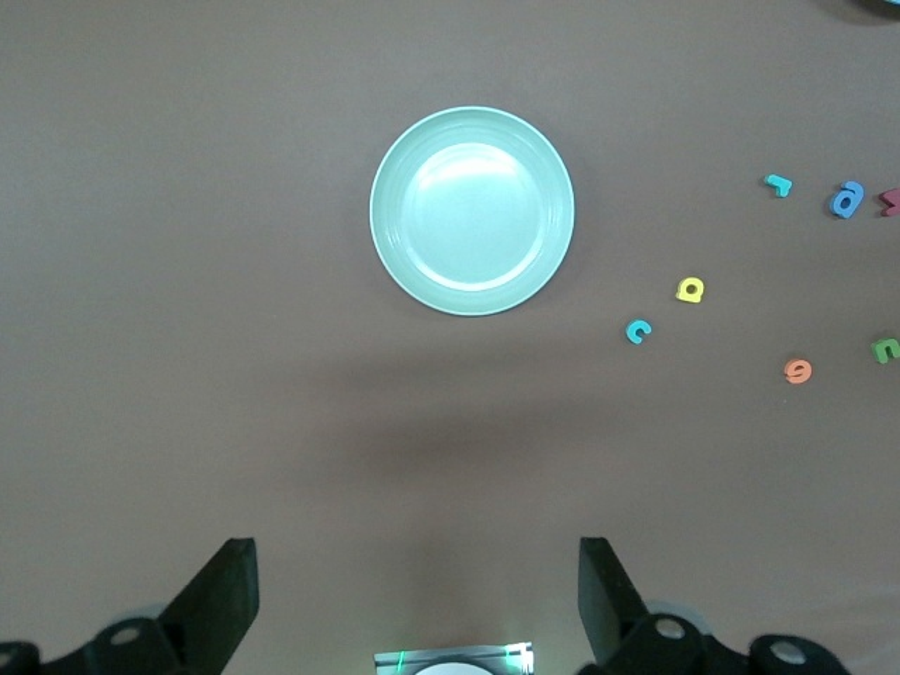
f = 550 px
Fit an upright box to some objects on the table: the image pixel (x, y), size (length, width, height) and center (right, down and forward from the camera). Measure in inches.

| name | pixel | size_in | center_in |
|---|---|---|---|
| light green plate | [471, 208] | [7.6, 7.5, 0.9] | [0.8, -4.7, 21.2] |

